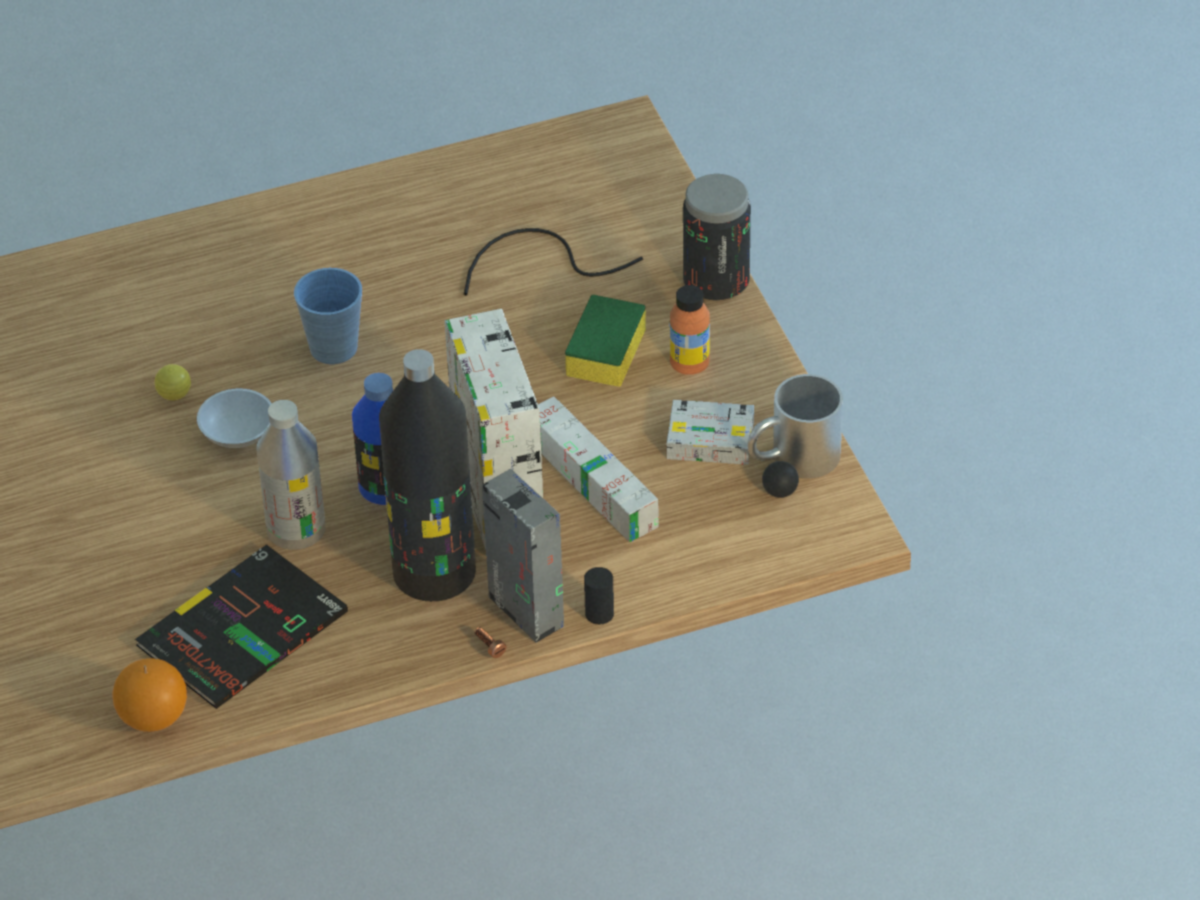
[request] How far back from the lens is the sponge at (605,340), in metres?
[reply] 4.04 m
[request] Find out if the bolt at (491,643) is farther than 9 m from the camera
(Y/N)
[reply] N
[request] What's the depth to the box at (523,555), in metres?
[reply] 3.70 m
[request] What is the depth value of the point at (223,412), in metres?
[reply] 4.01 m
[request] What's the distance to the bottle at (689,331) from the camera position, in metres?
[reply] 4.00 m
[request] Does the point at (297,591) lie beyond 2.5 m of the camera? (Y/N)
[reply] Y
[request] Need the closer of the point at (591,872) and the point at (278,458) to the camera.
[reply] the point at (278,458)
